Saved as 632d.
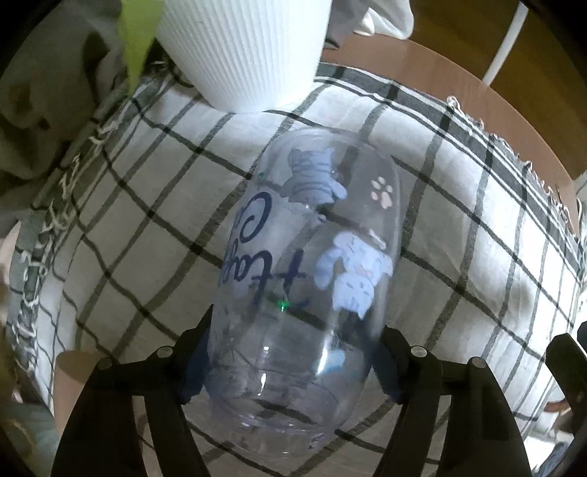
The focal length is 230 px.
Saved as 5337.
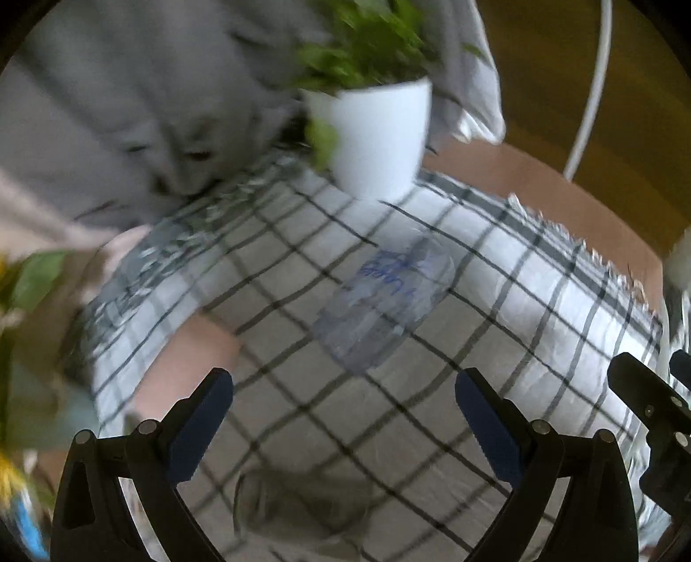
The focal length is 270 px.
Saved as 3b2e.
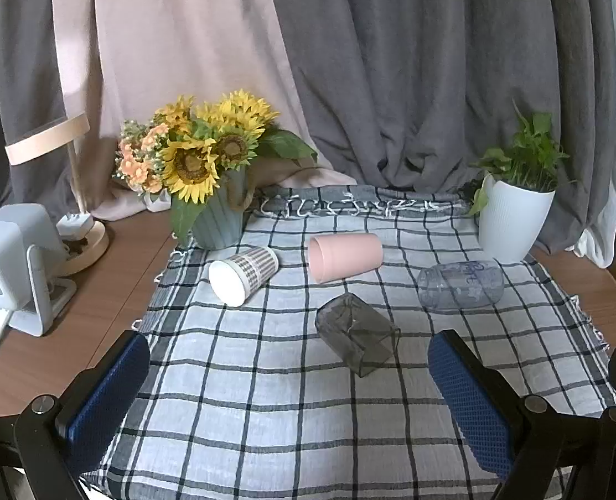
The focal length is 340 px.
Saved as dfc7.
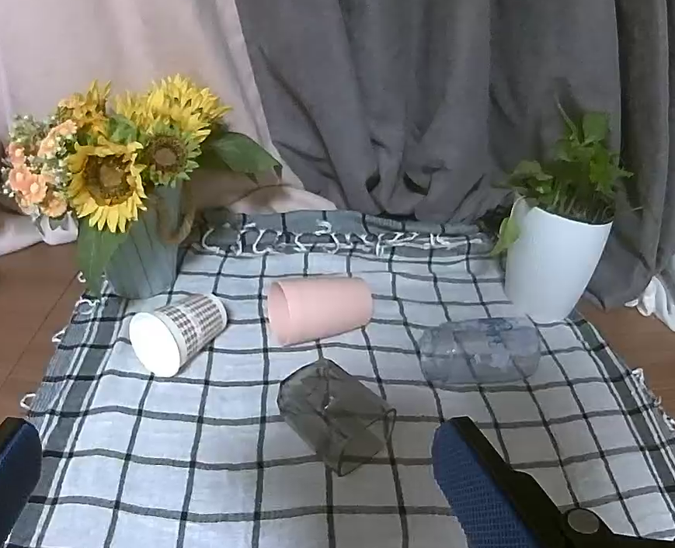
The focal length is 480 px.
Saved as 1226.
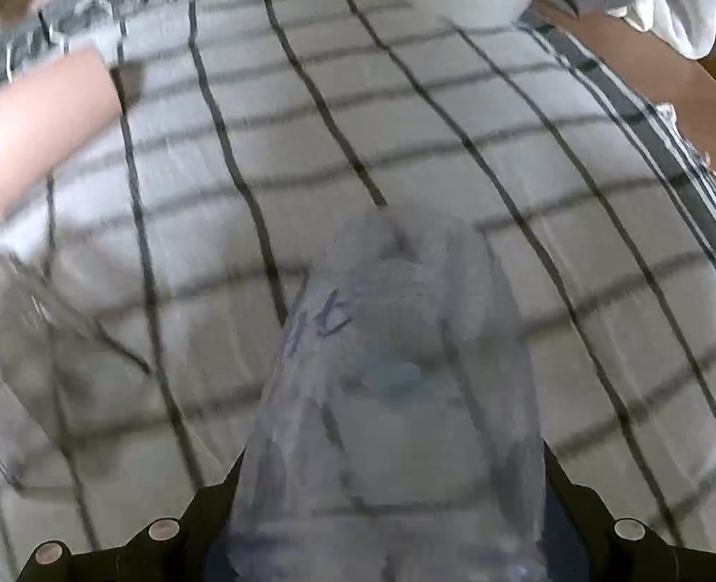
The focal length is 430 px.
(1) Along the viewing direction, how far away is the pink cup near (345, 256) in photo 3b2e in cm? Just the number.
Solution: 51.1
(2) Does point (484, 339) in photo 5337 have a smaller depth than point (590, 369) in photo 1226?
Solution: No.
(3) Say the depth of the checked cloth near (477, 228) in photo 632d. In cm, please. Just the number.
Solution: 12.3
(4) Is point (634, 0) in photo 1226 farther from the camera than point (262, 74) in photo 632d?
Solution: Yes.
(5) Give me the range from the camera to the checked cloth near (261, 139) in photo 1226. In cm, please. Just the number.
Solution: 22.1
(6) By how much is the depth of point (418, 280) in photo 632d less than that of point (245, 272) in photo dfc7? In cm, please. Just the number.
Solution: 54.0
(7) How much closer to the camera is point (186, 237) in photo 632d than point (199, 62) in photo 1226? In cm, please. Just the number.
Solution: 11.9
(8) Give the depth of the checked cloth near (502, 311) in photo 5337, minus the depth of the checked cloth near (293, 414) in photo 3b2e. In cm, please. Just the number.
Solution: -12.9
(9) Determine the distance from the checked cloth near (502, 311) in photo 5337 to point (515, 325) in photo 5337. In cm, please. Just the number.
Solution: 1.9
